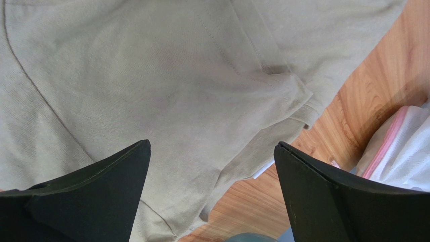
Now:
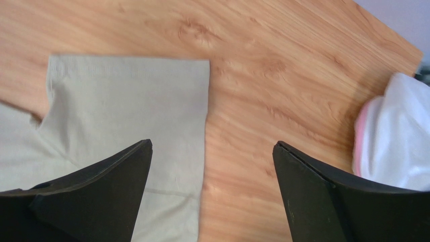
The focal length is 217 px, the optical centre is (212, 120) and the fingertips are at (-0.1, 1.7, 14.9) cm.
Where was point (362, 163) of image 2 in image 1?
[378, 167]
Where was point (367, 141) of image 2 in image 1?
[393, 147]
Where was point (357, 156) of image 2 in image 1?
[376, 160]
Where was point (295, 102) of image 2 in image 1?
[355, 83]
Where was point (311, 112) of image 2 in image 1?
[358, 99]
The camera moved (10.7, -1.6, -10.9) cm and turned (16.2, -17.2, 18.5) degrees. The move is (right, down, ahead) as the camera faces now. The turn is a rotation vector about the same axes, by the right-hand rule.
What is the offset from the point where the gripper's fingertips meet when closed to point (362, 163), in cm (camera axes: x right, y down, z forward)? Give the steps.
In image 1: (378, 167)
Lens distortion: small
Corrected for the turn = (378, 167) rotated by (-16.2, 17.2, -18.5) degrees = (566, 170)
Parallax in x = 566 - 362 = 204 px
Pixels from centre = 566 - 212 = 354 px
Depth = (focal length · move right - pixels from centre · move ahead) / parallax = (217 · 10.7 - 354 · (-10.9)) / 204 = (2321.9 - (-3858.6)) / 204 = 6180.5 / 204 = 30.3 cm
Right of the camera ≈ 21.3 cm
Down from the camera ≈ 6.2 cm
From the fingertips = (right, down, depth) - fingertips = (21.3, 6.2, 30.3) - (-0.1, 1.7, 14.9) = (21.4, 4.5, 15.4) cm
Between the fingers? no
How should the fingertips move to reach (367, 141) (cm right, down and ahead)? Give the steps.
In image 1: (393, 147)
Lens distortion: small
Corrected for the turn = (393, 147) rotated by (-16.2, 17.2, -18.5) degrees = (572, 134)
Parallax in x = 572 - 367 = 205 px
Pixels from centre = 572 - 212 = 360 px
Depth = (focal length · move right - pixels from centre · move ahead) / parallax = (217 · 10.7 - 360 · (-10.9)) / 205 = (2321.9 - (-3924)) / 205 = 6245.9 / 205 = 30.5 cm
Right of the camera ≈ 22.1 cm
Down from the camera ≈ 3.0 cm
From the fingertips = (right, down, depth) - fingertips = (22.1, 3.0, 30.5) - (-0.1, 1.7, 14.9) = (22.2, 1.3, 15.6) cm
Between the fingers? no
